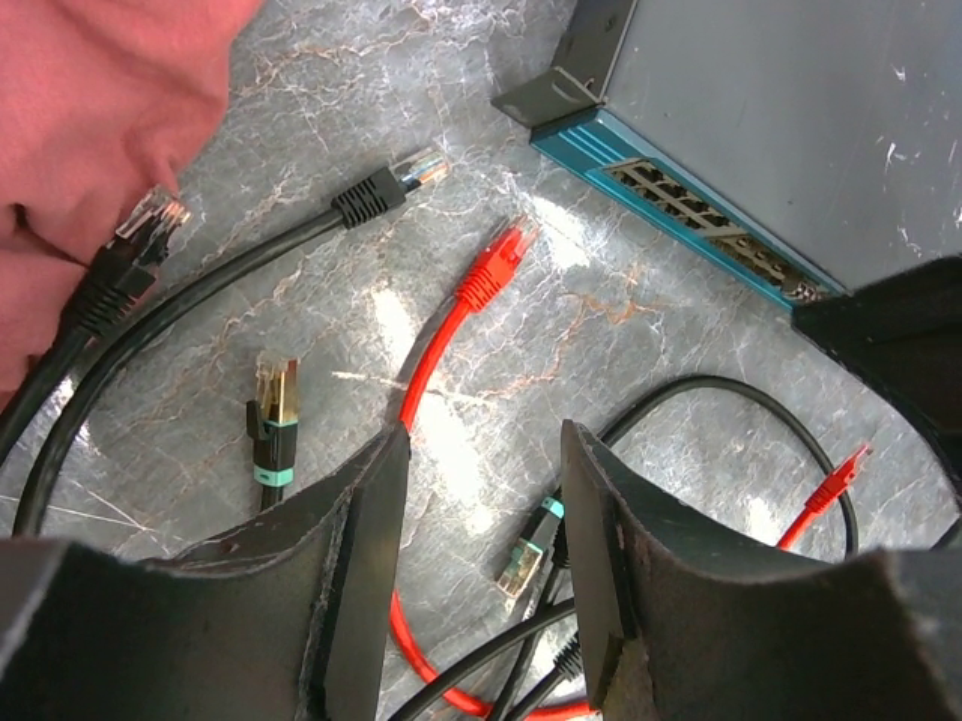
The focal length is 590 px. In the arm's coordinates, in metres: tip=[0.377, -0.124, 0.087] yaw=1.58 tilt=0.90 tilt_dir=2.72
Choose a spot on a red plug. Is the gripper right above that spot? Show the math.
Red plug: at (492, 271)
Where the gripper would land: (388, 397)
Error right in the image ≈ 0.037 m
Error up in the image ≈ 0.047 m
Image right, in the arm's axes = (cos(yaw), sin(yaw)) = (cos(1.58), sin(1.58)) = (-0.009, 1.000)
Image up, in the arm's axes = (-sin(yaw), cos(yaw)) = (-1.000, -0.009)
Move = error right * image right + error up * image up = 0.037 * (-0.009, 1.000) + 0.047 * (-1.000, -0.009) = (-0.047, 0.037) m
New position = tip + move = (0.377, -0.124) + (-0.047, 0.037) = (0.330, -0.087) m
Distance to move = sqrt((-0.047)^2 + 0.037^2) = 0.060 m
Lined up (within 0.02 m)? 0.060 >= 0.02, so no
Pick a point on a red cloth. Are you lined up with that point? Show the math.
Red cloth: at (111, 83)
Where the gripper would land: (388, 397)
Error right in the image ≈ -0.080 m
Error up in the image ≈ 0.089 m
Image right, in the arm's axes = (cos(yaw), sin(yaw)) = (cos(1.58), sin(1.58)) = (-0.009, 1.000)
Image up, in the arm's axes = (-sin(yaw), cos(yaw)) = (-1.000, -0.009)
Move = error right * image right + error up * image up = -0.080 * (-0.009, 1.000) + 0.089 * (-1.000, -0.009) = (-0.088, -0.081) m
New position = tip + move = (0.377, -0.124) + (-0.088, -0.081) = (0.289, -0.205) m
Distance to move = sqrt((-0.088)^2 + (-0.081)^2) = 0.120 m
Lined up (within 0.02 m)? 0.120 >= 0.02, so no
